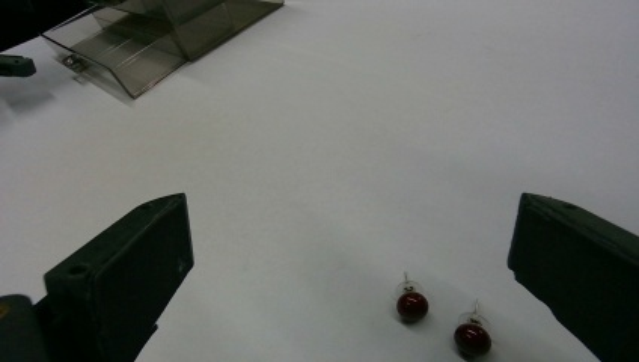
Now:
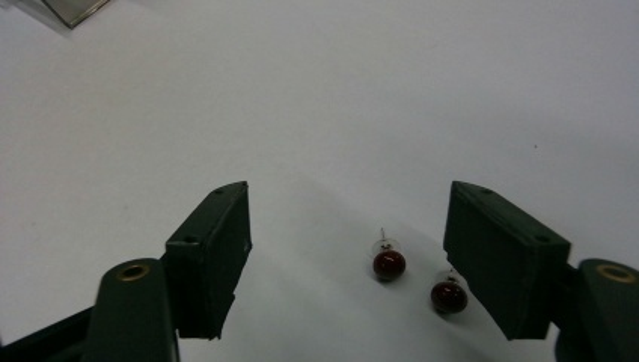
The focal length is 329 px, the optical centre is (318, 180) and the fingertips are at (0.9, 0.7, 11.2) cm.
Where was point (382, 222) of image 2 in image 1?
[406, 266]
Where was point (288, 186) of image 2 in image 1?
[317, 232]
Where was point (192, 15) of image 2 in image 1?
[234, 87]
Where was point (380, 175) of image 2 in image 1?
[403, 223]
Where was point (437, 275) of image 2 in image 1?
[459, 317]
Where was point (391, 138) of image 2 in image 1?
[413, 189]
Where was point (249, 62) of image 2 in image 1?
[282, 124]
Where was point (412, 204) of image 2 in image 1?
[434, 250]
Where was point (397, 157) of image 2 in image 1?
[419, 207]
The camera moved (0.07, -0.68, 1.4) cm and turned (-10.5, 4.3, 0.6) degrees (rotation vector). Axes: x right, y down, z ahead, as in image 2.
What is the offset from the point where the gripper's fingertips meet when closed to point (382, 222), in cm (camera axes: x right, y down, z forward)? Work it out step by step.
Same point in image 1: (406, 266)
Lens distortion: small
With the camera's turn undone = (406, 266) rotated by (10.5, -4.3, -0.6) degrees = (378, 202)
Shift in y = 202 - 222 = -20 px
Pixels from centre = 202 - 180 = 22 px
Depth = (focal length × move down - pixels from centre × move ahead) / shift = (329 × (-0.68) - 22 × 1.4) / (-20) = (-223.72 - 30.8) / (-20) = -254.52 / (-20) = 12.7 cm
Right of the camera = (x - centre x) × depth / focal length = (382 - 318) × 12.7 / 329 = 2.5 cm
Down from the camera = (y - centre y) × depth / focal length = (222 - 180) × 12.7 / 329 = 1.6 cm
Offset = (right, down, depth) - fingertips = (2.5, 1.6, 12.7) - (0.9, 0.7, 11.2) = (1.6, 0.9, 1.5) cm
Between the fingers? maybe
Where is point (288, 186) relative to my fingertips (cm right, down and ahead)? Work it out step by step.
Same point in image 1: (317, 232)
Lens distortion: small
With the camera's turn undone = (317, 232) rotated by (10.5, -4.3, -0.6) degrees = (293, 171)
Shift in y = 171 - 186 = -15 px
Pixels from centre = 171 - 180 = -9 px
Depth = (focal length × move down - pixels from centre × move ahead) / shift = (329 × (-0.68) - (-9) × 1.4) / (-15) = (-223.72 - (-12.6)) / (-15) = -211.12 / (-15) = 14.1 cm
Right of the camera = (x - centre x) × depth / focal length = (288 - 318) × 14.1 / 329 = -1.3 cm
Down from the camera = (y - centre y) × depth / focal length = (186 - 180) × 14.1 / 329 = 0.3 cm
Offset = (right, down, depth) - fingertips = (-1.3, 0.3, 14.1) - (0.9, 0.7, 11.2) = (-2.2, -0.4, 2.9) cm
Between the fingers? no
